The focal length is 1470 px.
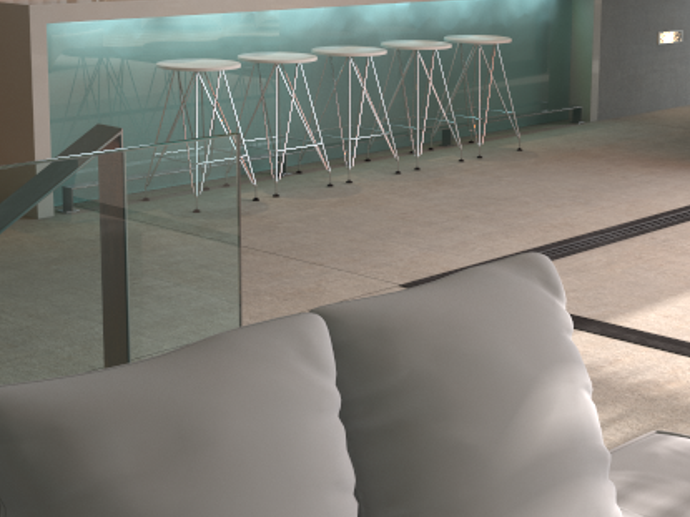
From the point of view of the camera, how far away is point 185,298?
2447 millimetres

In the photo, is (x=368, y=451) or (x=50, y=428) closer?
(x=50, y=428)

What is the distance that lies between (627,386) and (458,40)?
394 cm

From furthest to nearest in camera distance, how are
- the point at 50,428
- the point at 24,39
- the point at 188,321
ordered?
1. the point at 24,39
2. the point at 188,321
3. the point at 50,428

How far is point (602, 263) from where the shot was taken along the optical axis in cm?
569

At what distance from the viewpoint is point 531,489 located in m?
1.94

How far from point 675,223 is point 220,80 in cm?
232

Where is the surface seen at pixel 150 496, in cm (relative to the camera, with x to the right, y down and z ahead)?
(-20, 24, 154)

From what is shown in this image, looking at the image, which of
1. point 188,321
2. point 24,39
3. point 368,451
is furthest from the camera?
point 24,39

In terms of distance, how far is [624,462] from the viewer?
2618mm

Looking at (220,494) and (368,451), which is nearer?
(220,494)

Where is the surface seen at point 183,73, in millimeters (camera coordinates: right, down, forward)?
(-754, -872, 7000)

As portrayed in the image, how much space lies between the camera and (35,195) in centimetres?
221

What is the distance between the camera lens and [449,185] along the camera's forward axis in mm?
7121

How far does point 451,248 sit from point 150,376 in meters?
4.29

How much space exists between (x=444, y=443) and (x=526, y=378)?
17cm

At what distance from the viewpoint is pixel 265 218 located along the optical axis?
6.38 meters

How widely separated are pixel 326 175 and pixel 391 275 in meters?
1.99

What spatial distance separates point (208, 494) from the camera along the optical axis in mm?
1583

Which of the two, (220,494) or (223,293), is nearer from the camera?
(220,494)

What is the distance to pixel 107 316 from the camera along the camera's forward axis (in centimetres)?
234

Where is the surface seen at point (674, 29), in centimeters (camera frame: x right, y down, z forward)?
(221, -155, 969)

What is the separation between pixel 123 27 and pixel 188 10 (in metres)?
0.30
